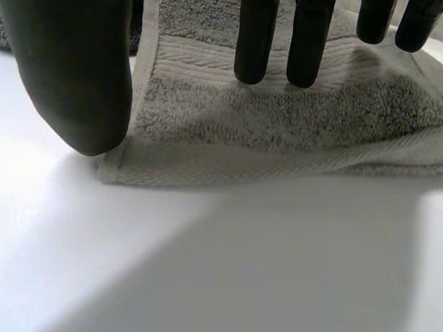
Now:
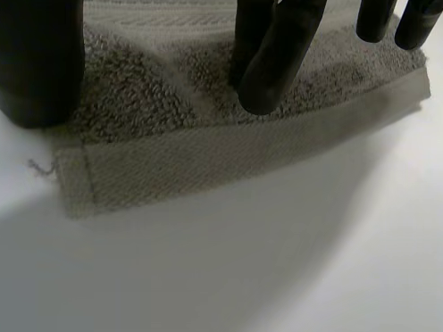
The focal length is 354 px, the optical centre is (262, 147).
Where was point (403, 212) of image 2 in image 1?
out of view
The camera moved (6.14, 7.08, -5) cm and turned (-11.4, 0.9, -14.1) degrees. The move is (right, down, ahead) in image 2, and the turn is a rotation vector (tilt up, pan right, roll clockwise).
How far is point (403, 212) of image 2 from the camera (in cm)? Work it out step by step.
In image 1: out of view, so can't triangulate
Estimated depth ≈ 15.6 cm
